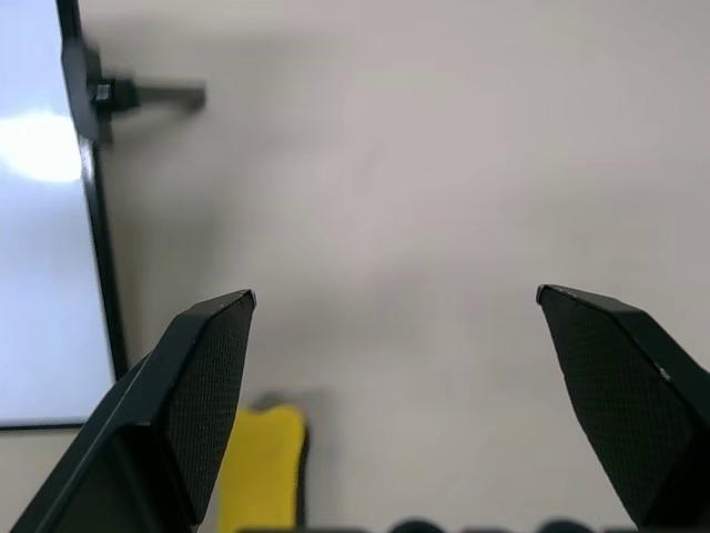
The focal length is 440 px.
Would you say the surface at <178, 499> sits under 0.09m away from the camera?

Yes.

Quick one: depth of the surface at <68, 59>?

0.145m.

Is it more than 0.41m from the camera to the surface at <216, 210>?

No.

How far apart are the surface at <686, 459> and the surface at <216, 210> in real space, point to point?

0.166m.

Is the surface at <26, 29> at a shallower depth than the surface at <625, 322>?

No.

